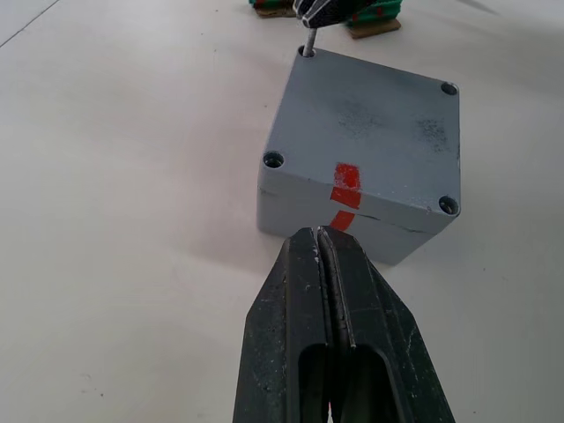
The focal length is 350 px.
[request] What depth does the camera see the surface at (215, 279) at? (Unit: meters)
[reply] The camera is 0.147 m from the surface at (215, 279).
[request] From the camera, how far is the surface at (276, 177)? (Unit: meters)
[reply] About 0.119 m.
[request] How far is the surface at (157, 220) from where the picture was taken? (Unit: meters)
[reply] Maybe 0.156 m.
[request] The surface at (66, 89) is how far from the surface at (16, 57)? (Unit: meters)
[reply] It's about 0.040 m.
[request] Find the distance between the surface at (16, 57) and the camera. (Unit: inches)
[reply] It's about 7.7 in away.
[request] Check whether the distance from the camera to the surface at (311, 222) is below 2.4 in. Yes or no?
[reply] No.
